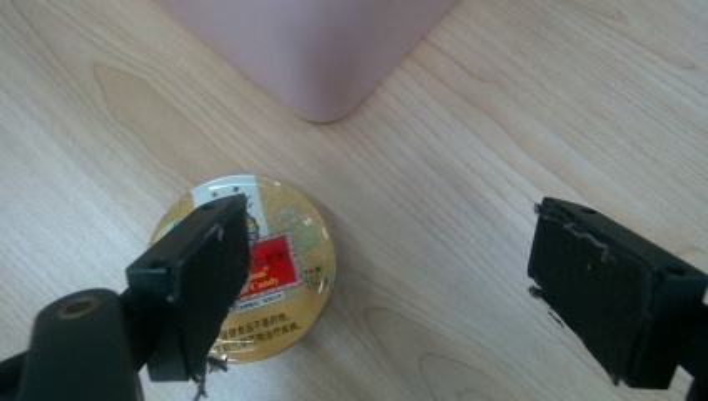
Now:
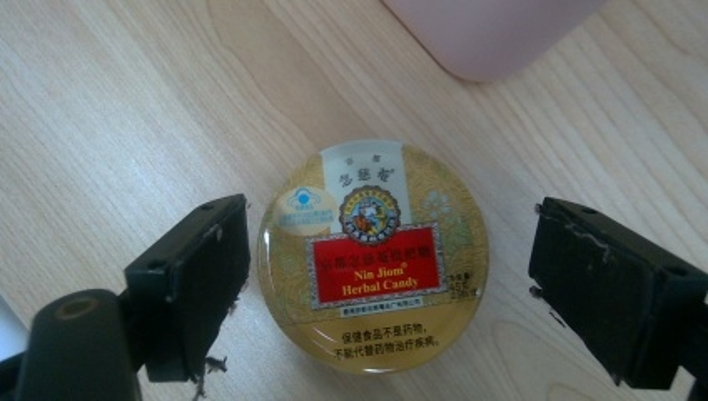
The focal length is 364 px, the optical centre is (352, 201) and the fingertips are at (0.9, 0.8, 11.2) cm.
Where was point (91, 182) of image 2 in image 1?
[4, 249]
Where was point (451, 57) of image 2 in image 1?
[296, 106]
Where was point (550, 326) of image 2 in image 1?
[415, 307]
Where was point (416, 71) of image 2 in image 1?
[277, 120]
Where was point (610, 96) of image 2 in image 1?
[432, 118]
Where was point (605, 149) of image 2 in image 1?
[435, 158]
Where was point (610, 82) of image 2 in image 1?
[431, 108]
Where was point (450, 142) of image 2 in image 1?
[311, 171]
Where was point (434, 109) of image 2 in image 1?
[295, 147]
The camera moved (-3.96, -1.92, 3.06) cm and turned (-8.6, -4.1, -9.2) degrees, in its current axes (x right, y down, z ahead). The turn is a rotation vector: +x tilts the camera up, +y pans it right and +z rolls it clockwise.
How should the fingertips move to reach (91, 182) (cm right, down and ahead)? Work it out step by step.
Match in image 1: (4, 249)
Lens distortion: small
Corrected for the turn = (4, 249) rotated by (8.6, 4.1, 9.2) degrees = (51, 142)
Parallax in x = 51 - 91 = -40 px
Pixels from centre = 51 - 352 = -301 px
Depth = (focal length × move right - pixels from centre × move ahead) / parallax = (364 × (-3.96) - (-301) × 3.06) / (-40) = (-1441.44 - (-921.06)) / (-40) = -520.38 / (-40) = 13.0 cm
Right of the camera ≈ -9.5 cm
Down from the camera ≈ -0.7 cm
Offset = (right, down, depth) - fingertips = (-9.5, -0.7, 13.0) - (0.9, 0.8, 11.2) = (-10.4, -1.5, 1.8) cm
Is that point where the fingertips would close? no
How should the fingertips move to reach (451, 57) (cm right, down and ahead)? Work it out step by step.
Match in image 1: (296, 106)
Lens distortion: small
Corrected for the turn = (296, 106) rotated by (8.6, 4.1, 9.2) degrees = (341, 40)
Parallax in x = 341 - 451 = -110 px
Pixels from centre = 341 - 352 = -11 px
Depth = (focal length × move right - pixels from centre × move ahead) / parallax = (364 × (-3.96) - (-11) × 3.06) / (-110) = (-1441.44 - (-33.66)) / (-110) = -1407.78 / (-110) = 12.8 cm
Right of the camera = (x - centre x) × depth / focal length = (451 - 352) × 12.8 / 364 = 3.5 cm
Down from the camera = (y - centre y) × depth / focal length = (57 - 201) × 12.8 / 364 = -5.1 cm
Offset = (right, down, depth) - fingertips = (3.5, -5.1, 12.8) - (0.9, 0.8, 11.2) = (2.6, -5.9, 1.6) cm
Is that point where the fingertips would close? no
